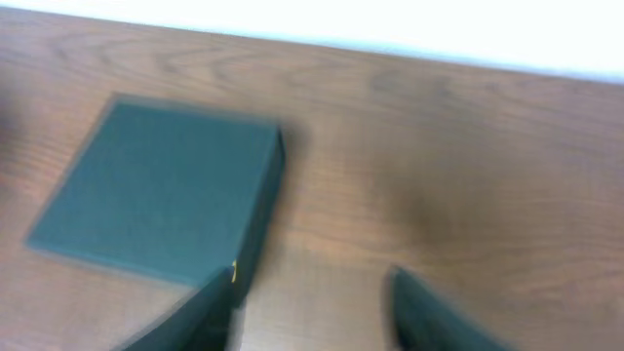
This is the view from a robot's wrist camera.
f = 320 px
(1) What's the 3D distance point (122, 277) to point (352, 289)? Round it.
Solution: around 0.26 metres
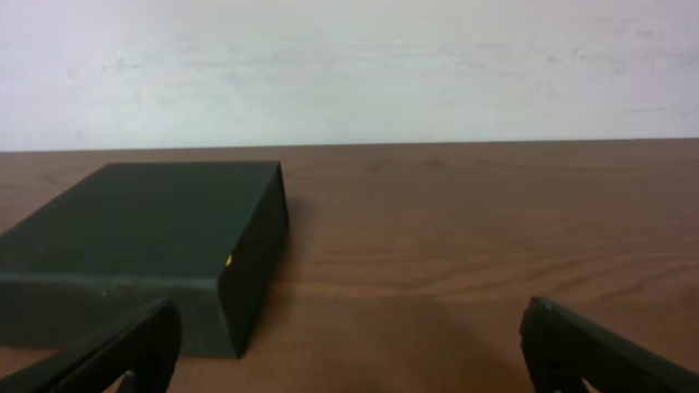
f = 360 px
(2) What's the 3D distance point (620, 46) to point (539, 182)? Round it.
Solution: around 0.25 metres
